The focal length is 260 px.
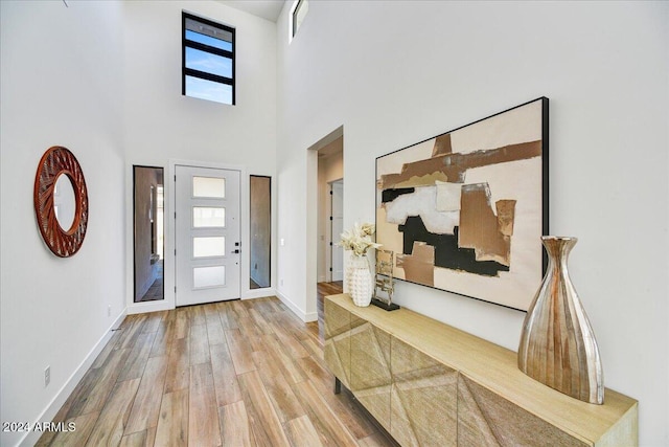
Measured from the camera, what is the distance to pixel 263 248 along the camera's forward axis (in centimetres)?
500

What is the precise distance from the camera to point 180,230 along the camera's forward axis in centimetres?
425

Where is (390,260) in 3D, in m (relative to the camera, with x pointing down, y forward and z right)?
(0.27, 1.96, 0.42)

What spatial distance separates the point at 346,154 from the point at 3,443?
291 centimetres

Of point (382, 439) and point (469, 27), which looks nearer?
point (469, 27)

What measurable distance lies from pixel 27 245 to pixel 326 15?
3445 mm

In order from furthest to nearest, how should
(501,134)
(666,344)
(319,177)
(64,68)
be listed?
(319,177) → (64,68) → (501,134) → (666,344)

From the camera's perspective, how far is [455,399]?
110cm

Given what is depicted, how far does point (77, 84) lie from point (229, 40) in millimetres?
3245

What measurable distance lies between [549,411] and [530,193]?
815 mm

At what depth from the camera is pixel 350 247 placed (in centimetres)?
205

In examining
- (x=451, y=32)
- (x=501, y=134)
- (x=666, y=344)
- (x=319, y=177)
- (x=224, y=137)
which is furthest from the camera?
(x=319, y=177)

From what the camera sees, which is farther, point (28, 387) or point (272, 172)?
point (272, 172)

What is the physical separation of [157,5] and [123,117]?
76.3 inches

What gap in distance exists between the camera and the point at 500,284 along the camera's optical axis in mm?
1258

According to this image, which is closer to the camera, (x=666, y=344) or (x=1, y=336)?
(x=666, y=344)

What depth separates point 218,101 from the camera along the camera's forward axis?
4656 millimetres

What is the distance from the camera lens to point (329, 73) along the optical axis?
9.80 ft

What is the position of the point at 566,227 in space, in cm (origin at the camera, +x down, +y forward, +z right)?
(2, 107, 95)

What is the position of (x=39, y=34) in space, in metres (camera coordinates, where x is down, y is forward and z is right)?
(-1.31, 1.80, -2.04)

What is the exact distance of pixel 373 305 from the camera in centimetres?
195

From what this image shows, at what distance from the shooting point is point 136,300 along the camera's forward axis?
4008 millimetres

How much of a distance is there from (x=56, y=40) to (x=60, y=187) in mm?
1135
